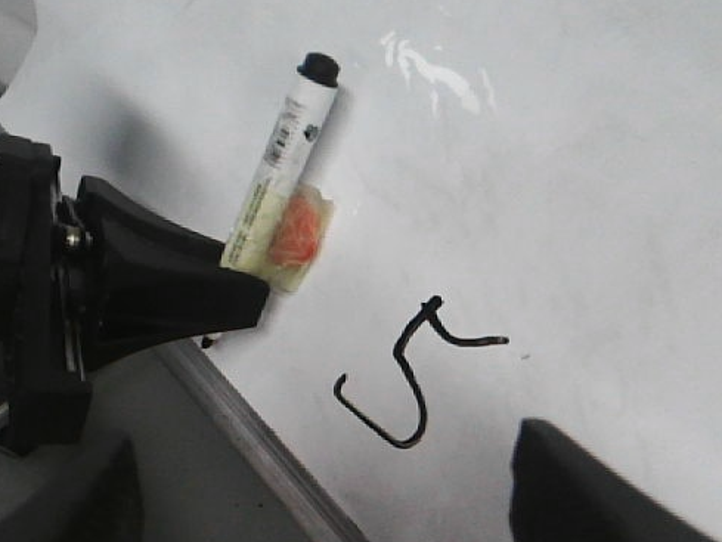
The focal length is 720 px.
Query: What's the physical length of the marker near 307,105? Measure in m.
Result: Around 0.087 m long.
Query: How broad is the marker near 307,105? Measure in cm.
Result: I'd put it at 1.5 cm.
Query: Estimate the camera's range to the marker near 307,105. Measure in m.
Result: It's roughly 0.258 m from the lens.
